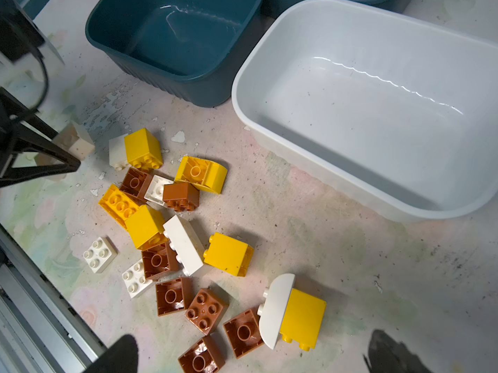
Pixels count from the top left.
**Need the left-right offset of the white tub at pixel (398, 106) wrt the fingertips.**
6.8 in to the right

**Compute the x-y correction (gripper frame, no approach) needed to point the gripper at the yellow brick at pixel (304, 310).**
2.0 in to the right, then 3.1 in down

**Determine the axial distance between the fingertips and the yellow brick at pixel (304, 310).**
about 3.4 in

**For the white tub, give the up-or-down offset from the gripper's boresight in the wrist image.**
2.6 in up

